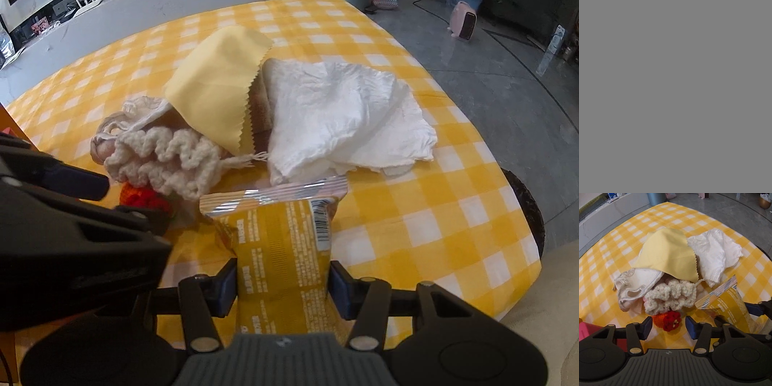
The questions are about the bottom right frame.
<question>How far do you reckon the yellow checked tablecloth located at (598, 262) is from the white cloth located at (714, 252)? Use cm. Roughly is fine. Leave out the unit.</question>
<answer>34</answer>
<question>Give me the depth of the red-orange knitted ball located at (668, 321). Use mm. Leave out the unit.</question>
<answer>161</answer>
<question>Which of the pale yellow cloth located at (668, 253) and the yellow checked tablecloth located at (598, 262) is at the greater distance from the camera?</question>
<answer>yellow checked tablecloth</answer>
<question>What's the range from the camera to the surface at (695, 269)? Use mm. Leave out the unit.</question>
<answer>172</answer>
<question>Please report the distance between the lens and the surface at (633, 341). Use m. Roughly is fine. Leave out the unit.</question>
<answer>0.07</answer>
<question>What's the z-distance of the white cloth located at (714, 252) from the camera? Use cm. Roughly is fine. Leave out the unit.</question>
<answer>21</answer>
